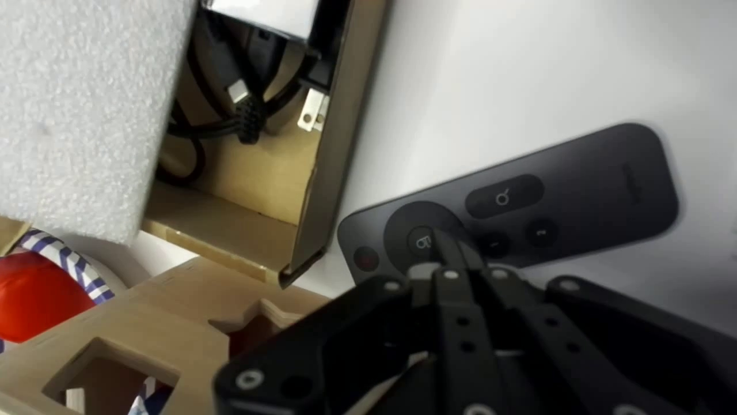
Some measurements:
### Turned upside down by a half turn, would the image show the remote in its left half?
yes

### To centre the wooden shape box at pixel (189, 323) by trimming the frame, which side should I trim, right or left?
right

### If only the left half of the picture were blacked out, would the remote be mostly blacked out too?
no

